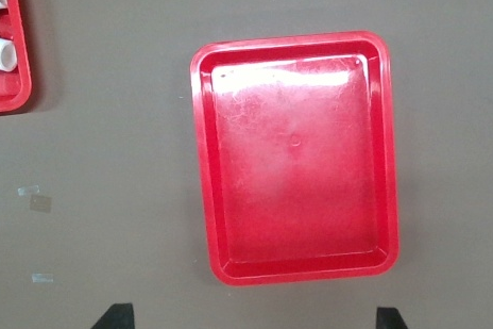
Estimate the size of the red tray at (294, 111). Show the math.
True size ≈ 32.7 cm
Edges: (287, 37), (307, 279)
Size in pixels = √((307 − 287)² + (279 − 37)²) = 243 px
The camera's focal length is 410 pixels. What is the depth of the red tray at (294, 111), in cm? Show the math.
Depth = focal length × true size / size in pixels = 410 × 32.7 / 243 = 55.2 cm
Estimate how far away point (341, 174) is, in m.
0.58
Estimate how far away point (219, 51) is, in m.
0.53
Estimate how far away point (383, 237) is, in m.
0.58
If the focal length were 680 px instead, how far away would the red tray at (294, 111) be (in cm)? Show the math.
Depth = focal length × true size / size in pixels = 680 × 32.7 / 243 = 91.5 cm
